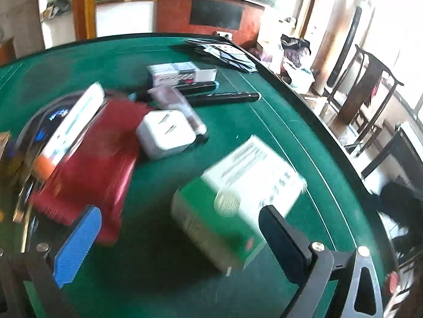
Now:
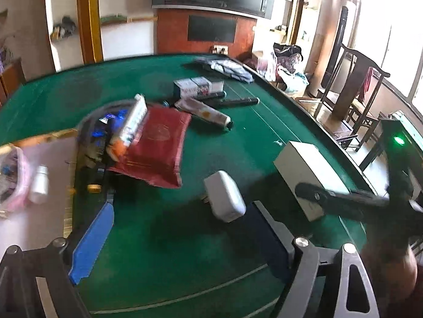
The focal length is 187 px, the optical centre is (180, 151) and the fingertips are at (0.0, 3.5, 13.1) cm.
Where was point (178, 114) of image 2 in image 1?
[140, 113]
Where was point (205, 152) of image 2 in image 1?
[171, 174]
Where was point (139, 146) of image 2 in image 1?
[73, 163]
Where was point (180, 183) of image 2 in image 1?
[118, 231]
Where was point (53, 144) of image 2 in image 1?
out of view
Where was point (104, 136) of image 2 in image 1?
[42, 142]
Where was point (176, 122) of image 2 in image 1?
[133, 126]
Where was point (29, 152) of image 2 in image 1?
out of view
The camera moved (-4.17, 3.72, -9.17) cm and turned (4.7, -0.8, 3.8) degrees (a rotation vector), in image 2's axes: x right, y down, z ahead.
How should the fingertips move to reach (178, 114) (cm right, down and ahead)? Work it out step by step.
Match in image 1: (140, 113)
Lens distortion: small
Without the rotation = (140, 113) rotated by (-4.7, 0.8, -3.8) degrees = (141, 131)
Parallax in x = 141 − 178 = -37 px
Pixels from centre = 141 − 180 = -39 px
Depth = (focal length × move right − pixels from centre × move ahead) / parallax = (187 × (-4.17) − (-39) × (-9.17)) / (-37) = (-779.79 − 357.63) / (-37) = -1137.42 / (-37) = 30.7 cm
Right of the camera = (x − centre x) × depth / focal length = (178 − 180) × 30.7 / 187 = -0.3 cm
Down from the camera = (y − centre y) × depth / focal length = (114 − 151) × 30.7 / 187 = -6.1 cm
From the fingertips = (right, down, depth) − fingertips = (-0.3, -6.1, 30.7) − (0.0, 3.5, 13.1) = (-0.3, -9.6, 17.6) cm
Would closing now pinch that exact spot? no
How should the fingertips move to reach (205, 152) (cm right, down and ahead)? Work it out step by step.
Match in image 1: (171, 174)
Lens distortion: small
Without the rotation = (171, 174) rotated by (-4.7, 0.8, -3.8) degrees = (176, 190)
Parallax in y = 190 − 152 = 38 px
Pixels from centre = 190 − 151 = 39 px
Depth = (focal length × move down − pixels from centre × move ahead) / parallax = (187 × 3.72 − 39 × (-9.17)) / 38 = (695.64 − (-357.63)) / 38 = 1053.27 / 38 = 27.7 cm
Right of the camera = (x − centre x) × depth / focal length = (205 − 180) × 27.7 / 187 = 3.7 cm
Down from the camera = (y − centre y) × depth / focal length = (152 − 151) × 27.7 / 187 = 0.1 cm
From the fingertips = (right, down, depth) − fingertips = (3.7, 0.1, 27.7) − (0.0, 3.5, 13.1) = (3.7, -3.4, 14.6) cm
Would closing now pinch that exact spot? no
